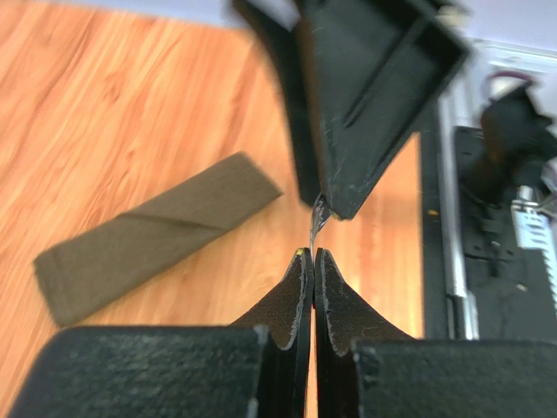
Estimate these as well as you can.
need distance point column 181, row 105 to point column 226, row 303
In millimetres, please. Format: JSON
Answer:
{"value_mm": 284}
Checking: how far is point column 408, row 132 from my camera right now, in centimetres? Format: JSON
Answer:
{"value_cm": 14}
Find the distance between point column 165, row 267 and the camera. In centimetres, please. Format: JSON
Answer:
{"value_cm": 40}
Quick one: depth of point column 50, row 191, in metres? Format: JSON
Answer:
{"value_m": 0.46}
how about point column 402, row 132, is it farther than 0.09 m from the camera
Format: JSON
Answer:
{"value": true}
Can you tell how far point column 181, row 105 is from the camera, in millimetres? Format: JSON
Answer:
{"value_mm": 531}
